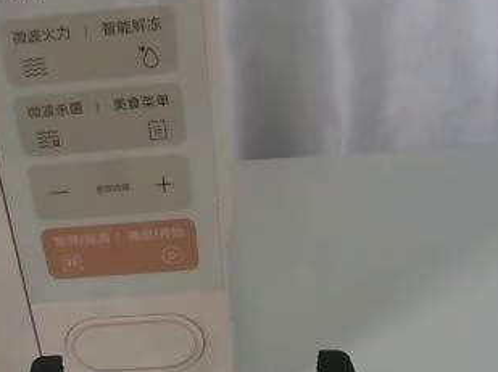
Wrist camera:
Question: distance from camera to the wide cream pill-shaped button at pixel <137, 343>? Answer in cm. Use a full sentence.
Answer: The wide cream pill-shaped button at pixel <137, 343> appears at a camera distance of 26.4 centimetres.

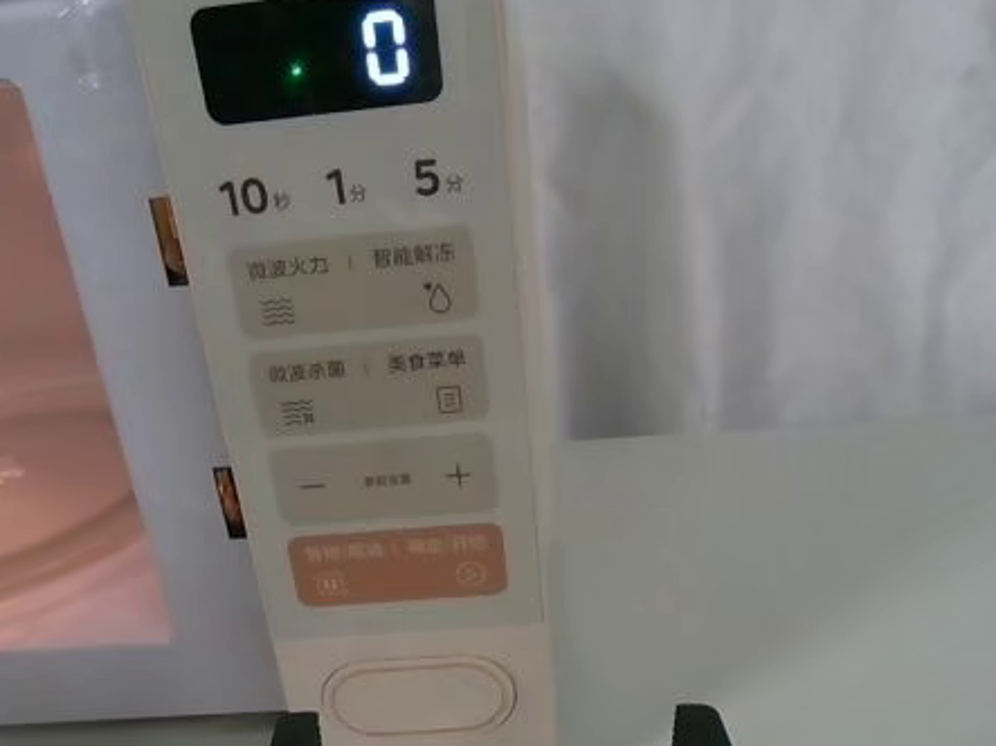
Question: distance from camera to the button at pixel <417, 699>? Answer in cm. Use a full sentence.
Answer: The button at pixel <417, 699> appears at a camera distance of 26.5 centimetres.

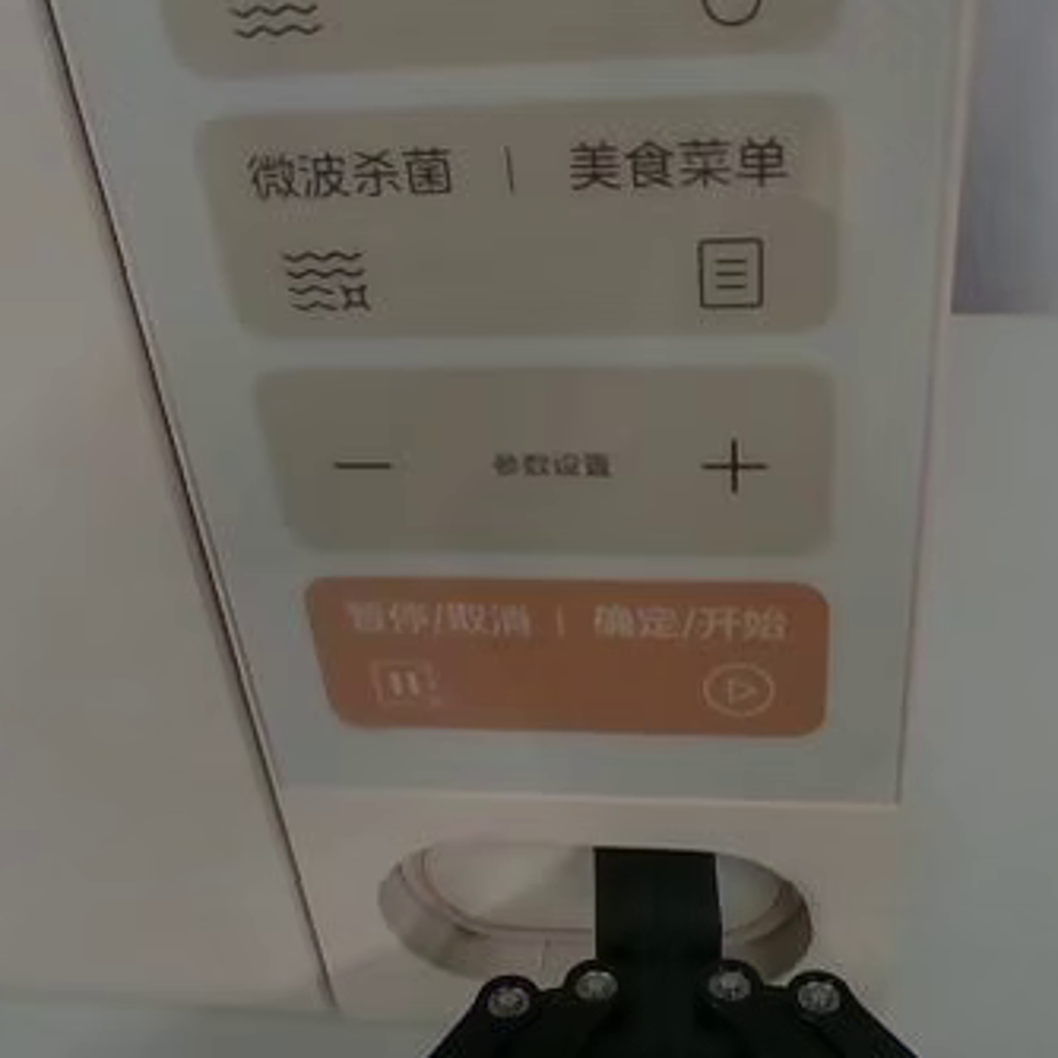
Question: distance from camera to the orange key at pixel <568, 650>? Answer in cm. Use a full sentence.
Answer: The orange key at pixel <568, 650> appears at a camera distance of 14.3 centimetres.

